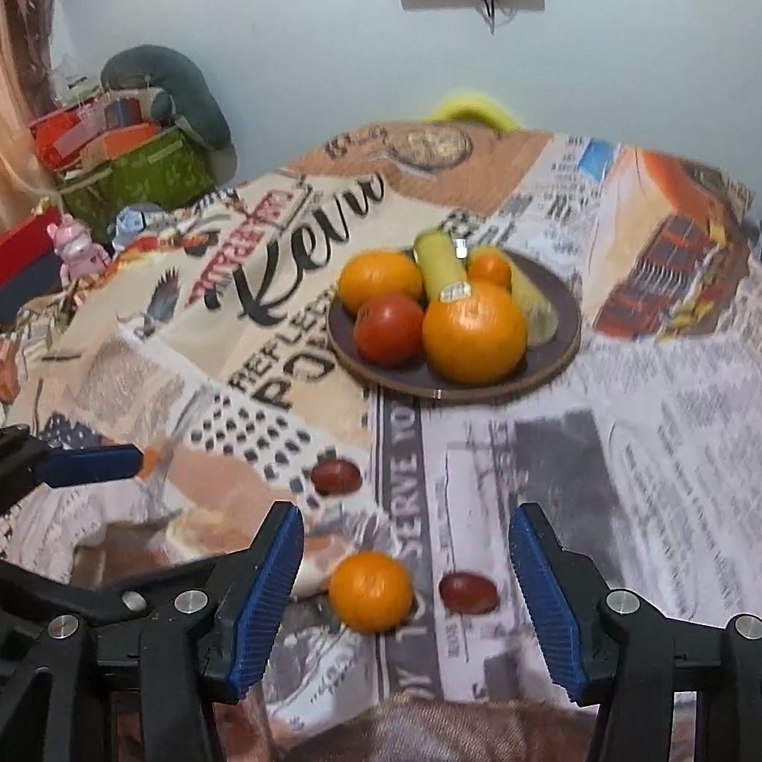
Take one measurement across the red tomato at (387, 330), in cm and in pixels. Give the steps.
Actual size ≈ 4.8 cm
Edges: (385, 366), (390, 294)
Size in pixels = sqrt((390 - 385)^2 + (366 - 294)^2) = 72 px
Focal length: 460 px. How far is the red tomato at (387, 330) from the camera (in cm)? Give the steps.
Distance = focal length * actual size / size in pixels = 460 * 4.8 / 72 = 30.7 cm
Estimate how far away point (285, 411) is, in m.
0.293
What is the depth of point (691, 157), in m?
1.027
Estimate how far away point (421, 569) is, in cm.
21.3
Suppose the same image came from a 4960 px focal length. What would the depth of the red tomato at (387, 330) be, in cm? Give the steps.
Distance = focal length * actual size / size in pixels = 4960 * 4.8 / 72 = 330.7 cm
